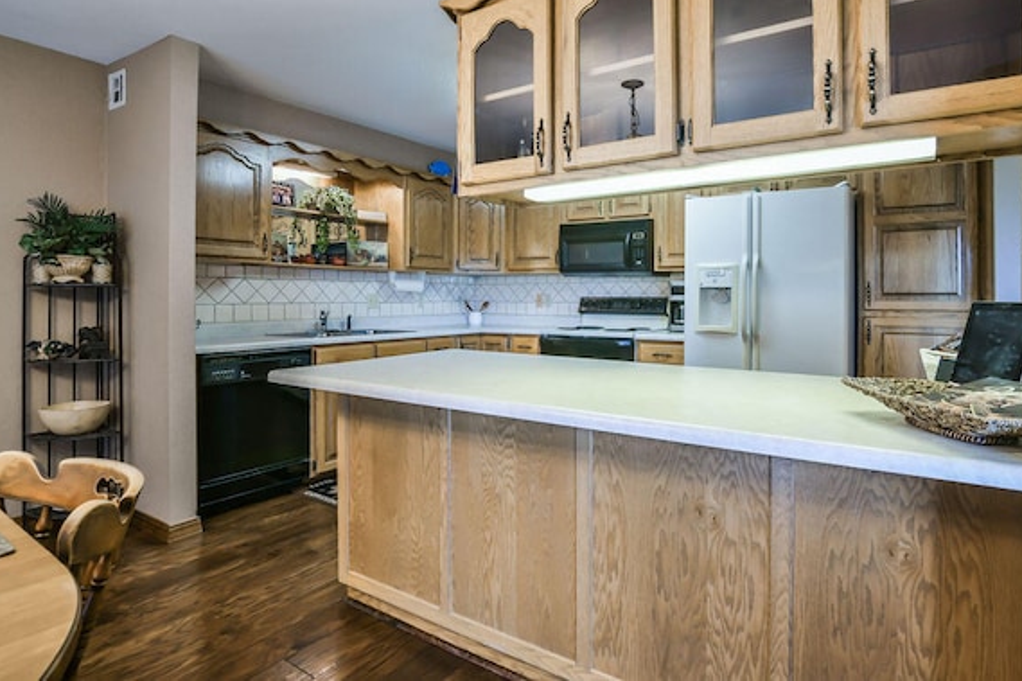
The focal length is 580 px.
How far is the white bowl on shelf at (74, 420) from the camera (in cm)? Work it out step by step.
Edges: (38, 417), (111, 410)
Actual size ≈ 36.1 cm
Apparent size = √((111 - 38)² + (417 - 410)²) = 73 px
Distance = focal length × actual size / apparent size = 580 × 36.1 / 73 = 286.8 cm
